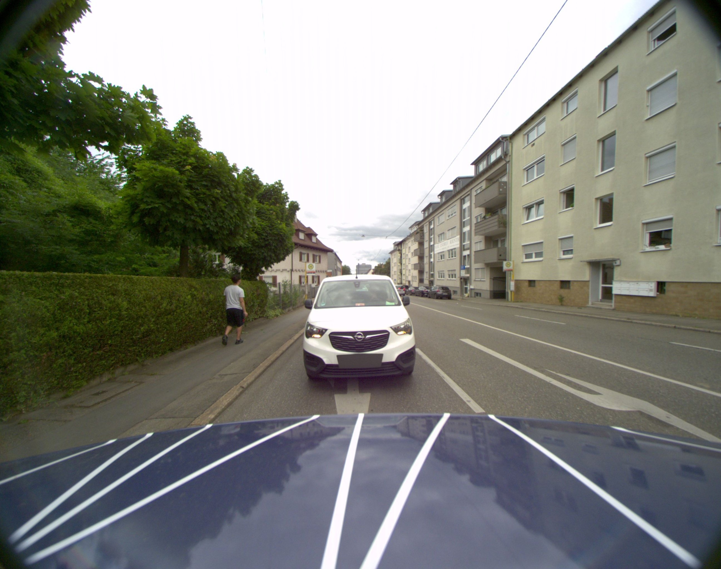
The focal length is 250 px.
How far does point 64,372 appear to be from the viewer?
127 inches

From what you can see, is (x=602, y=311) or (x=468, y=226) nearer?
(x=602, y=311)

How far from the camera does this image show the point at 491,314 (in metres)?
13.2

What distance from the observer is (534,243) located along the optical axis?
18.2m

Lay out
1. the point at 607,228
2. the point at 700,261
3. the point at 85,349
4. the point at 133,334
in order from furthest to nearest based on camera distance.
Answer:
the point at 607,228, the point at 700,261, the point at 133,334, the point at 85,349

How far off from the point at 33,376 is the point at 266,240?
7.06m

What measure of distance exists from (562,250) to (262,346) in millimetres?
18241

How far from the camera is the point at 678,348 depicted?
6.15 m

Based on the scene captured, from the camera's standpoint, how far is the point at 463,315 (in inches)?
505

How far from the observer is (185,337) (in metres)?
5.55

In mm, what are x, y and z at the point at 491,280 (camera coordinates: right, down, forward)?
(12352, -627, 24180)

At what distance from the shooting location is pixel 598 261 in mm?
13347

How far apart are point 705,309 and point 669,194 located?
15.5 ft

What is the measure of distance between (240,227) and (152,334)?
10.1ft

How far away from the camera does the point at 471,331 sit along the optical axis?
8.55m

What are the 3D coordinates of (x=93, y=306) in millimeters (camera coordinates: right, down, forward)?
(-3816, 275, 3601)

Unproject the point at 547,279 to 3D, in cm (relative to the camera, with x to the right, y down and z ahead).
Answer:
(1239, -50, 1689)

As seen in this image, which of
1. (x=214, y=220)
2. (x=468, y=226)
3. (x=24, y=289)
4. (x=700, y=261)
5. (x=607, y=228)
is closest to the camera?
(x=24, y=289)

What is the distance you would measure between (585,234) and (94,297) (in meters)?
19.7

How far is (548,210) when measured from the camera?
16.7 m

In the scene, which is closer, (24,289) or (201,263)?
(24,289)

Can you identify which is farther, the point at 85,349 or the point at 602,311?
the point at 602,311

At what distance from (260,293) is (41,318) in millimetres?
7109
